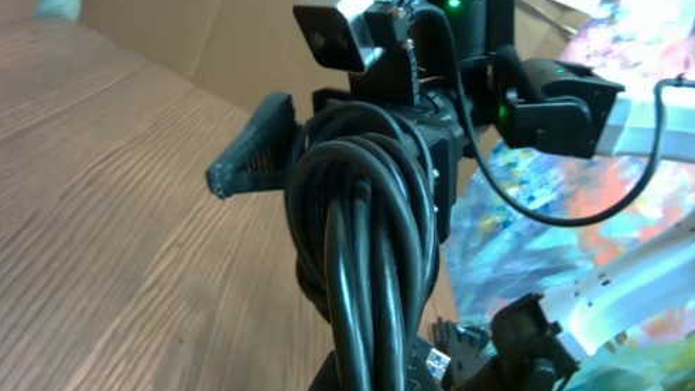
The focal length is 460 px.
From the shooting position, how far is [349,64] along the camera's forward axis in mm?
256

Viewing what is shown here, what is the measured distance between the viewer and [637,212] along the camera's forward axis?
3.264 ft

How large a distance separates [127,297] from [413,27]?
354mm

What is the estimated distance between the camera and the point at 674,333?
1170 mm

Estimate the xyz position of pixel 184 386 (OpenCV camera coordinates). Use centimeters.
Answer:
(-13.9, 16.4, 40.0)

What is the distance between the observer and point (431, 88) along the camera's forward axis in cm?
30.8

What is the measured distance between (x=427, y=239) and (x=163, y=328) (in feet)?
1.360

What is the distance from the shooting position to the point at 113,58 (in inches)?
32.95

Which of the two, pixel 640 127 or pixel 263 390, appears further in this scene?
pixel 263 390

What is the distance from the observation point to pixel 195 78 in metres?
0.913

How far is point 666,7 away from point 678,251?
2.195 feet

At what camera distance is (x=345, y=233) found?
81 mm

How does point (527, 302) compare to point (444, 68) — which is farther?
point (527, 302)

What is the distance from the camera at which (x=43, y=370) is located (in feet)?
1.173

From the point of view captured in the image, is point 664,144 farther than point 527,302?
No

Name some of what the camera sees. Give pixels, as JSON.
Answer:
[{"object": "cables", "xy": [353, 213]}]

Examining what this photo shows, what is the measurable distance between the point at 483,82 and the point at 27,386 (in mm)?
395

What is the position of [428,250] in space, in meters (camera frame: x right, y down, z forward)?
(0.015, 0.010, 0.084)
